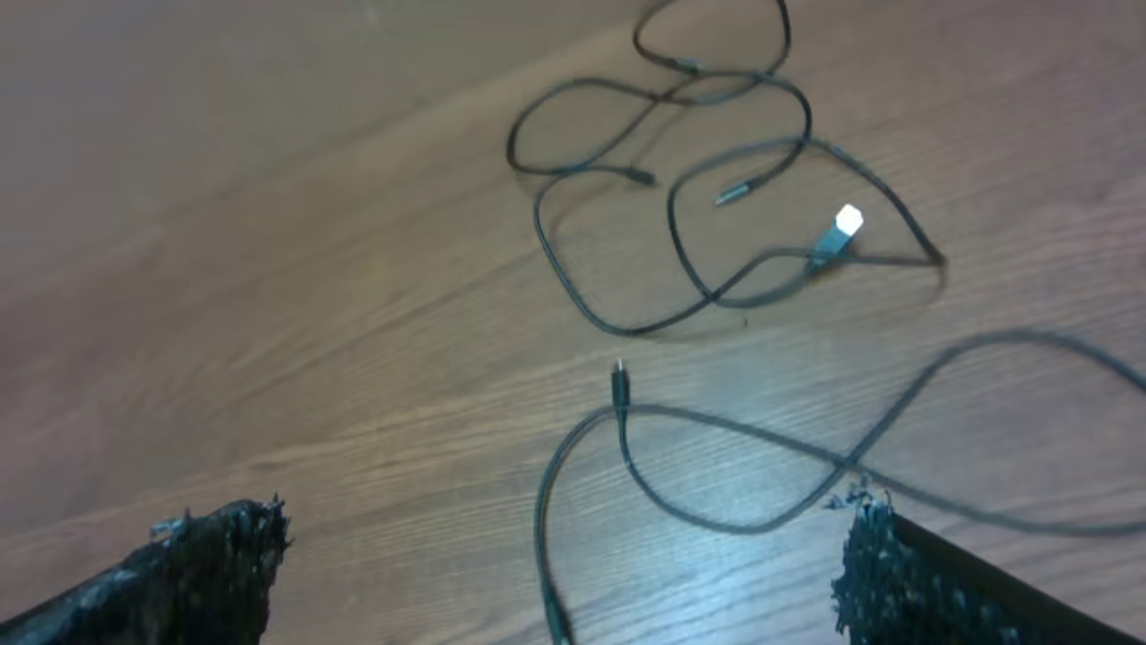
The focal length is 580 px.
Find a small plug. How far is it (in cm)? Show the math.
Position in the image: (833, 242)
Edge pixels: (811, 273), (857, 209)
Size in the image = √((857 - 811)² + (273 - 209)²) = 79 px
Actual size ≈ 5.2 cm
Distance from the camera = focal length × actual size / size in the image = 580 × 5.2 / 79 = 38.2 cm
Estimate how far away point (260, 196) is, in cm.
68.7
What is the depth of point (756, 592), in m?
0.33
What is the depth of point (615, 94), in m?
0.57
